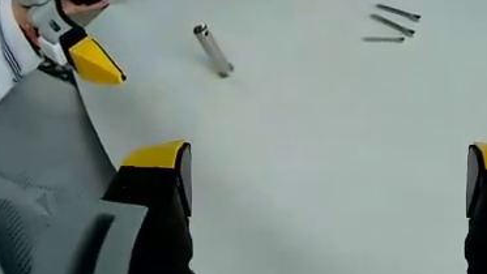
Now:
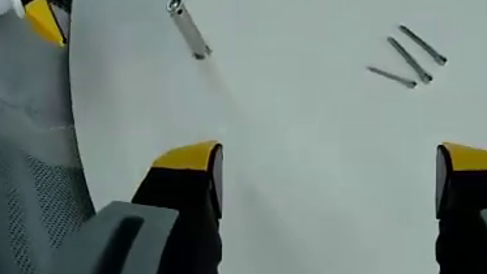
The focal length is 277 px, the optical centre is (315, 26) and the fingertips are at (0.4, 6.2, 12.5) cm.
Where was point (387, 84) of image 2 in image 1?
[381, 45]
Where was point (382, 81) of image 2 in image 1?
[375, 45]
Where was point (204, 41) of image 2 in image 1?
[226, 59]
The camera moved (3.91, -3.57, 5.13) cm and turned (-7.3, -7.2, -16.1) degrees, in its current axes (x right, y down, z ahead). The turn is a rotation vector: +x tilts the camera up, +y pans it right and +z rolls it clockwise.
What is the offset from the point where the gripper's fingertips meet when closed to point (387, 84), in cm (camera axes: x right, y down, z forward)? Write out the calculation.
Same point in image 1: (381, 45)
Lens distortion: small
Corrected for the turn = (381, 45) rotated by (7.3, 7.2, 16.1) degrees = (415, 33)
Shift in y = 33 − 84 = -51 px
Pixels from centre = 33 − 26 = 7 px
Depth = (focal length × move down − pixels from centre × move ahead) ÷ shift = (277 × (-3.57) − 7 × 5.13) ÷ (-51) = (-988.89 − 35.91) ÷ (-51) = -1024.8 ÷ (-51) = 20.1 cm
Right of the camera ≈ 5.3 cm
Down from the camera ≈ 4.3 cm
From the fingertips = (right, down, depth) − fingertips = (5.3, 4.3, 20.1) − (0.4, 6.2, 12.5) = (4.9, -1.9, 7.6) cm
Between the fingers? no
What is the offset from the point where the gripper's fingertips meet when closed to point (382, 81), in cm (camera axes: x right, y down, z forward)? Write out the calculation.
Same point in image 1: (375, 45)
Lens distortion: small
Corrected for the turn = (375, 45) rotated by (7.3, 7.2, 16.1) degrees = (409, 31)
Shift in y = 31 − 81 = -50 px
Pixels from centre = 31 − 26 = 5 px
Depth = (focal length × move down − pixels from centre × move ahead) ÷ shift = (277 × (-3.57) − 5 × 5.13) ÷ (-50) = (-988.89 − 25.65) ÷ (-50) = -1014.54 ÷ (-50) = 20.3 cm
Right of the camera ≈ 5.1 cm
Down from the camera ≈ 4.2 cm
From the fingertips = (right, down, depth) − fingertips = (5.1, 4.2, 20.3) − (0.4, 6.2, 12.5) = (4.7, -2.0, 7.8) cm
Between the fingers? no
